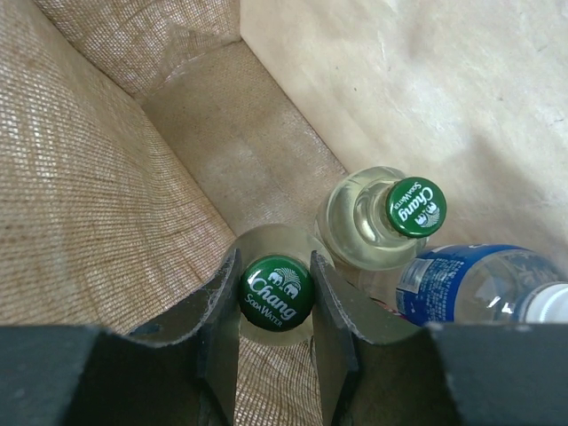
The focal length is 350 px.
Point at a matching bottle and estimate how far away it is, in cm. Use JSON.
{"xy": [390, 222], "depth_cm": 15.0}
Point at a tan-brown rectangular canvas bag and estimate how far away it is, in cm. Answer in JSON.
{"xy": [89, 177], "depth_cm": 15.3}
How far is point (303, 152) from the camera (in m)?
0.32
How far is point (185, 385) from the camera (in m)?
0.06
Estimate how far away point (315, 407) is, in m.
0.17
